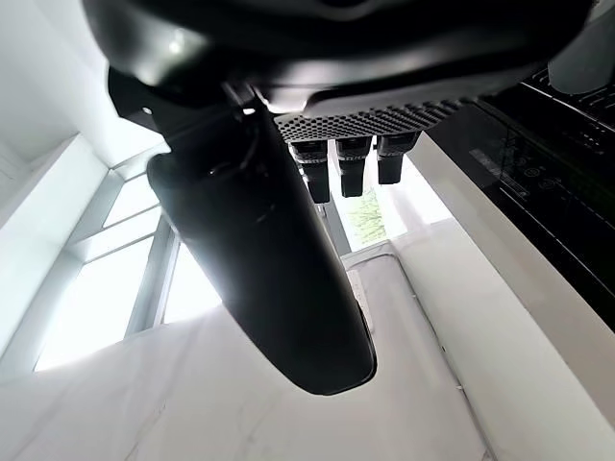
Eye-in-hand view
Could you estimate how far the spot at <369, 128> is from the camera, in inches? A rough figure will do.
3 inches

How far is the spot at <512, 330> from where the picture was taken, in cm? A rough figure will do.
27 centimetres

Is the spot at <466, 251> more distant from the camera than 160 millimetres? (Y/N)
Y

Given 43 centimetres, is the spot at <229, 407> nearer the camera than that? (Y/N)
N

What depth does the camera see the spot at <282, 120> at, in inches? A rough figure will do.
3 inches

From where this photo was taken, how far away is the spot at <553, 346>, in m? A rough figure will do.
0.20 metres

